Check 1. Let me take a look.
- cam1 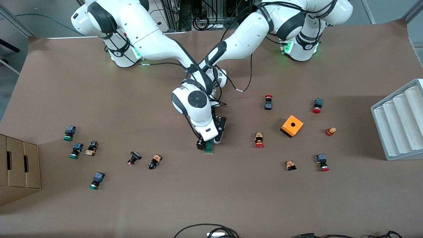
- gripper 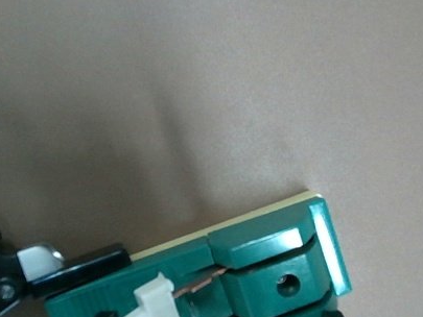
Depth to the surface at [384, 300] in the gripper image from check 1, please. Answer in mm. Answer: Approx. 193 millimeters.
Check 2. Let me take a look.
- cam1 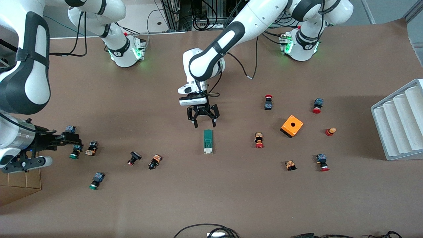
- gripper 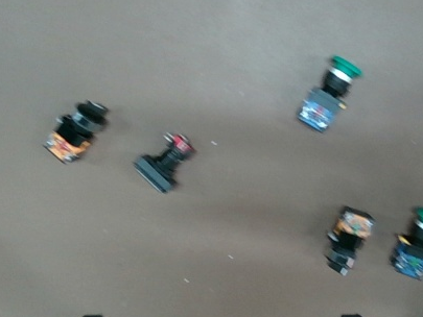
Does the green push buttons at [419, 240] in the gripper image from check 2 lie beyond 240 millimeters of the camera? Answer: Yep.
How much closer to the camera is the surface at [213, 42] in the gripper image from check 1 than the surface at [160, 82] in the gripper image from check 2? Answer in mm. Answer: 293 millimeters.
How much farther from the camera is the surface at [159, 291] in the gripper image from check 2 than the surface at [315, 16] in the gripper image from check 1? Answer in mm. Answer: 341 millimeters.
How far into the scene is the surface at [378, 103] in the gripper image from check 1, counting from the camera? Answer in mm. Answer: Approx. 191 millimeters.
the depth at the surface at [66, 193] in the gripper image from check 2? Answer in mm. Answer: Approx. 524 millimeters.
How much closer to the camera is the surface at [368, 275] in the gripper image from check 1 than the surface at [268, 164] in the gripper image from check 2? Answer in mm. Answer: 284 millimeters.
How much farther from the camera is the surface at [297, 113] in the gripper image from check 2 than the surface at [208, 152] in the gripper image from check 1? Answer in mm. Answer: 271 millimeters.
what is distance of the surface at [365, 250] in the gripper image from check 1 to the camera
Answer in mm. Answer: Approx. 192 millimeters.
